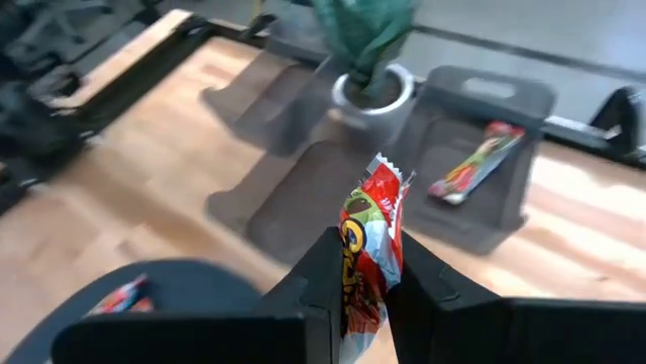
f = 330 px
Which of the red-wrapped granola bar located at 369,226 and the point at 103,42 is at the front, depth-wise? The red-wrapped granola bar located at 369,226.
Estimate the camera's range to the point at 381,297. Round it. 0.09 m.
At what distance from the camera does the point at 241,117 appear? Round it. 0.51 m.
Estimate the distance that separates the red-wrapped granola bar located at 369,226 and the point at 241,117. Round it. 0.46 m.
For the point at 134,29 and the point at 404,167, whose distance to the camera is larger? The point at 134,29.
So how far away from us is the point at 506,214 in this picture? Round it. 0.37 m.
How far from the camera would you say the point at 263,37 is? Round it. 0.61 m.
